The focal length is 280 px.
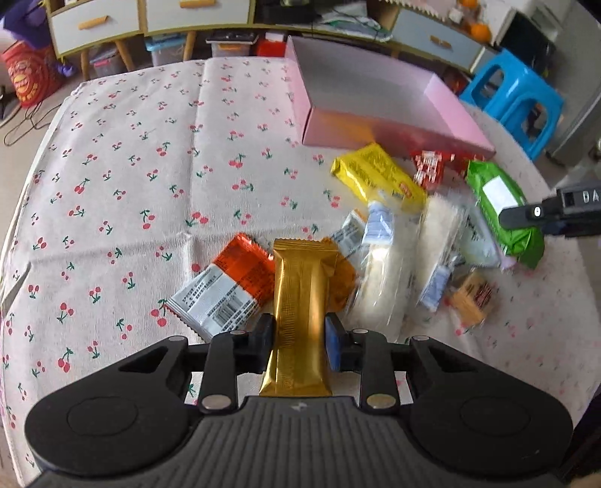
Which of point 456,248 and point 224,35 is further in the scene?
point 224,35

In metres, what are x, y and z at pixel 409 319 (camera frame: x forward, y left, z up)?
(0.193, -0.083, -0.048)

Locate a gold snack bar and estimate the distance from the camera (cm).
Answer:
(299, 312), 14.3 cm

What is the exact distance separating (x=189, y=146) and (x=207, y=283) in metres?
0.141

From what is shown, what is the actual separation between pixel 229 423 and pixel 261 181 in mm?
201

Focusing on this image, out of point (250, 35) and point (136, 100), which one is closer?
point (136, 100)

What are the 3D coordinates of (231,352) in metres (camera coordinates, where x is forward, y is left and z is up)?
(0.086, 0.022, -0.032)

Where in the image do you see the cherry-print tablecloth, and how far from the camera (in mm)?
(132,169), 211 mm

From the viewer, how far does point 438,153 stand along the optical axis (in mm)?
250

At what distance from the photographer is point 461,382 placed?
0.061 meters

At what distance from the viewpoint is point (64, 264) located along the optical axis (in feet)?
0.531

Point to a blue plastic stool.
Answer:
(515, 98)

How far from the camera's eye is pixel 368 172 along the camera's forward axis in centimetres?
22.7

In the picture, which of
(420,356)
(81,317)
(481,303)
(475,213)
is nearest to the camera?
(420,356)

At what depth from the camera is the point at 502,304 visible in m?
0.220

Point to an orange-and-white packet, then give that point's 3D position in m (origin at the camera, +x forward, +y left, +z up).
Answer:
(229, 289), at (0.173, 0.043, -0.022)

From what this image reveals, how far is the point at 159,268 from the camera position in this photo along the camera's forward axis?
178mm

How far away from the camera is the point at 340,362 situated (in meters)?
0.101

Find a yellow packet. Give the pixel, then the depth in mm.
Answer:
(379,176), 225 mm

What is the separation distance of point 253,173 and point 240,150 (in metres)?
0.031

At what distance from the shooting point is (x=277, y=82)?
1.000 feet

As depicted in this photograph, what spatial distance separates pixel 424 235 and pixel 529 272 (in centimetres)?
19.2
